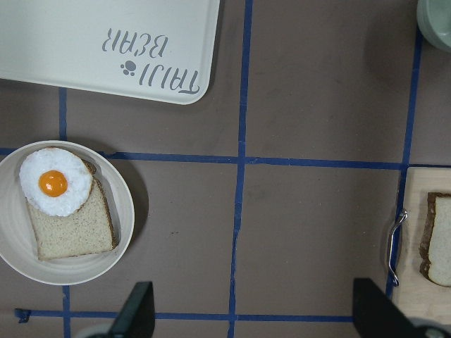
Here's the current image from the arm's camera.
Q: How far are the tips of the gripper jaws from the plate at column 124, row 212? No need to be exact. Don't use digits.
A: thirteen inches
